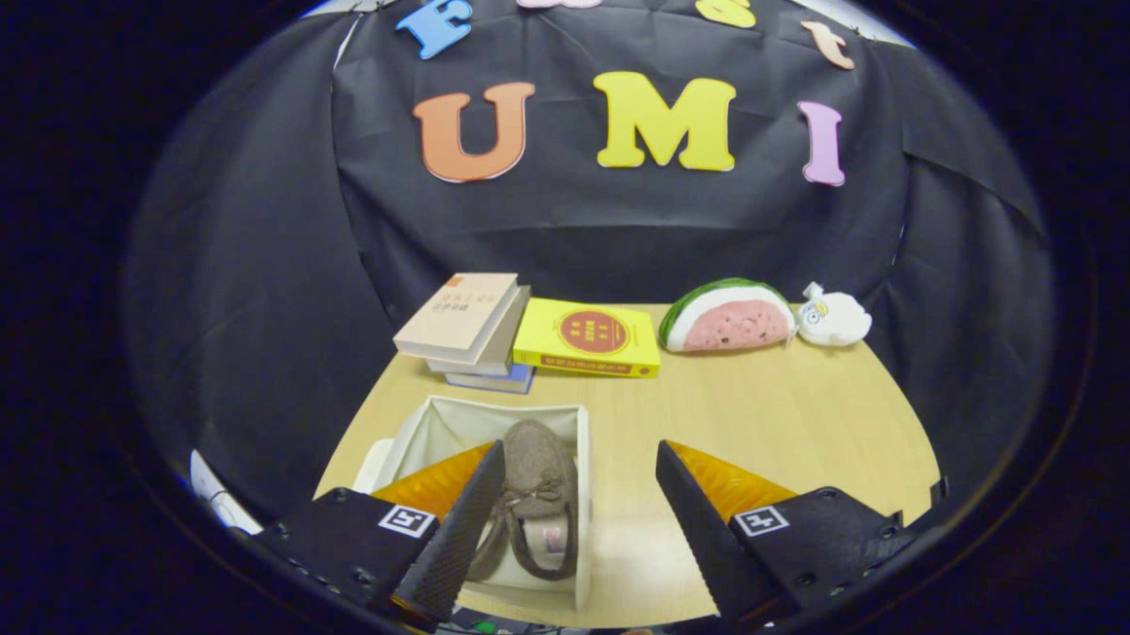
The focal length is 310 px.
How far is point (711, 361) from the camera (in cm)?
59.7
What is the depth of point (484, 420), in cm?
32.0
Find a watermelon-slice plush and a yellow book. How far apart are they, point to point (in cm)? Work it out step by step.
Watermelon-slice plush: at (732, 315), depth: about 56.7 cm
Yellow book: at (576, 336), depth: about 57.1 cm
Gap across the image: about 30.3 cm
Depth gap = 57.1 - 56.7 = 0.4 cm
Distance = sqrt(gap across the image^2 + depth gap^2) = sqrt(30.3^2 + 0.4^2) = 30.3 cm
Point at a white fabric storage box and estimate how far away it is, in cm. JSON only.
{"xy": [451, 424], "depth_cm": 32.9}
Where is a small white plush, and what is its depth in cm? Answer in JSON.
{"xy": [831, 317], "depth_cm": 55.9}
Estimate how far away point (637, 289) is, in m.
0.866
